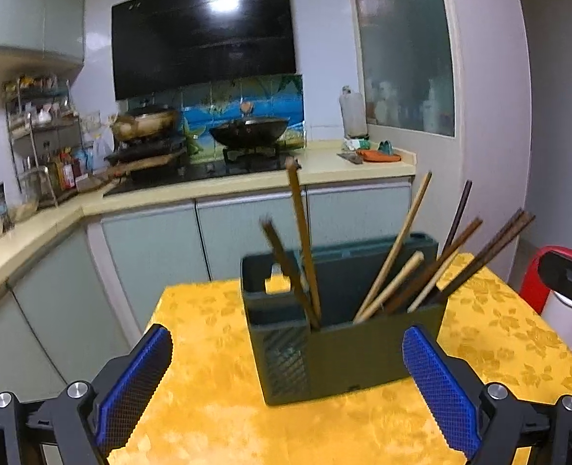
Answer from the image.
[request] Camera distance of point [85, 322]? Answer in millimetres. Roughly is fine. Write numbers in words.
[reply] Eight hundred forty-four millimetres.
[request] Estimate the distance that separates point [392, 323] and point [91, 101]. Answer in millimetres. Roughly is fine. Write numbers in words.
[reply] One thousand six hundred fifty-four millimetres.
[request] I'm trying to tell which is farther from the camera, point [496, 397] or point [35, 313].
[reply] Point [35, 313].
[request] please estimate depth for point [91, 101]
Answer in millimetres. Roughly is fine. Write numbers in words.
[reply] One thousand two hundred nineteen millimetres.
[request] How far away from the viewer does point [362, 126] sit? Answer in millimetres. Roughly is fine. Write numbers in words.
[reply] One thousand three hundred eighteen millimetres.
